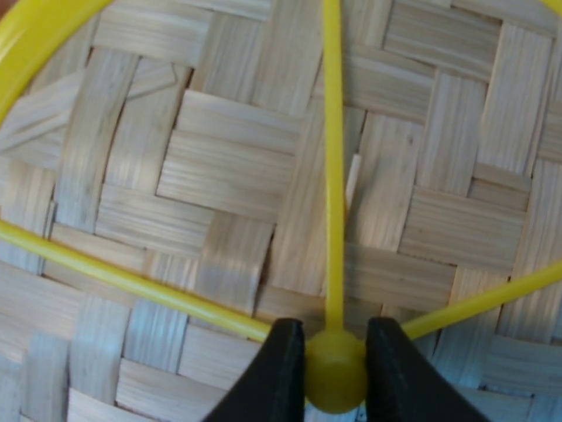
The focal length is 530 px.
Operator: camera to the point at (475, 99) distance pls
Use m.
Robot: ~0.120 meters.
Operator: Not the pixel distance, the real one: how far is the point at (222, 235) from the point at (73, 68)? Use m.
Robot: ~0.053 meters.
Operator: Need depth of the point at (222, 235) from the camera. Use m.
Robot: ~0.124 meters.
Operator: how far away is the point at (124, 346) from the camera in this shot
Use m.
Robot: ~0.128 meters.
